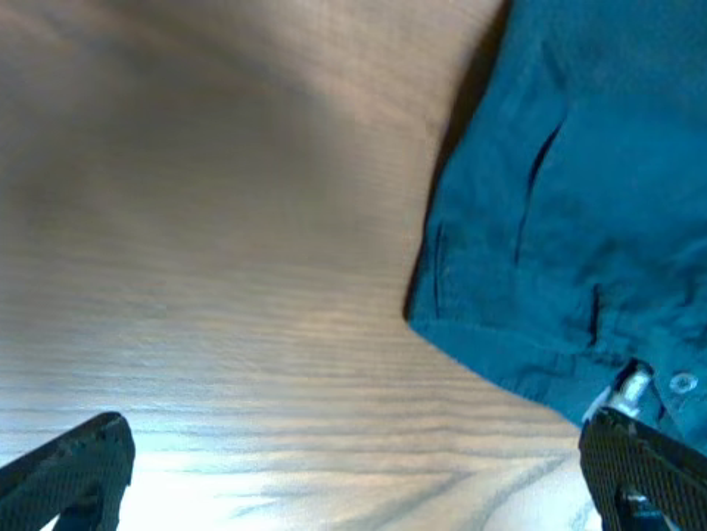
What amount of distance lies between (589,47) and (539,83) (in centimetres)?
4.3

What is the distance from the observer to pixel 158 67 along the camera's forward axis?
19.3 centimetres

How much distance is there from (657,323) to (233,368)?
282 millimetres

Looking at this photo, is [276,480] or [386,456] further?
[386,456]

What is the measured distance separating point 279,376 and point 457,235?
0.12 m

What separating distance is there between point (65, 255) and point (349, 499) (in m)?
0.16

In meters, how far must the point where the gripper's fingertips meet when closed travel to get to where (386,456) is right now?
0.16

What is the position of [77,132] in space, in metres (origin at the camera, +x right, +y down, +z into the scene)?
(-0.104, -0.050, 0.179)

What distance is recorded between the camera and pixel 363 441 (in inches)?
9.17

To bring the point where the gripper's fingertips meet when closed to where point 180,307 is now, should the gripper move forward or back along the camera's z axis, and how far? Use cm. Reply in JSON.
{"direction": "forward", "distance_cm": 9.9}

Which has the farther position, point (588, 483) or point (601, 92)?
point (601, 92)

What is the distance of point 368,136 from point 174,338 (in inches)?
5.20

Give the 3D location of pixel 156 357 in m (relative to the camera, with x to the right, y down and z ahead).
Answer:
(-0.078, 0.036, 0.189)

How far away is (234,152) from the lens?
0.21 metres

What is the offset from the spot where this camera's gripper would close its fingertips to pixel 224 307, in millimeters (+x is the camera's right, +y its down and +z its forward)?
(-54, -16, 108)

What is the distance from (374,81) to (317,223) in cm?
8.1

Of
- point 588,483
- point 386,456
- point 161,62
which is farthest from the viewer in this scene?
point 386,456

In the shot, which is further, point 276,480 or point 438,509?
point 438,509

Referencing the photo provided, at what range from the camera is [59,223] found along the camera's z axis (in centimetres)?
17.5

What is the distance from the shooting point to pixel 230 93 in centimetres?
20.7

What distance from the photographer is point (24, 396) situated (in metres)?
0.17

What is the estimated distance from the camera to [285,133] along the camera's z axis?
21.9 centimetres

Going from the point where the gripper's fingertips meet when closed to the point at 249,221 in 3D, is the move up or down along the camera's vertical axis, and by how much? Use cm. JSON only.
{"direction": "up", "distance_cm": 5.3}

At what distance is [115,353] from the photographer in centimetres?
18.2

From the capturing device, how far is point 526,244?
11.14 inches

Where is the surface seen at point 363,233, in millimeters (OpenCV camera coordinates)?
(5, -16, 237)

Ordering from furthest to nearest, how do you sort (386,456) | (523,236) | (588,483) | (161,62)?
(523,236)
(386,456)
(161,62)
(588,483)
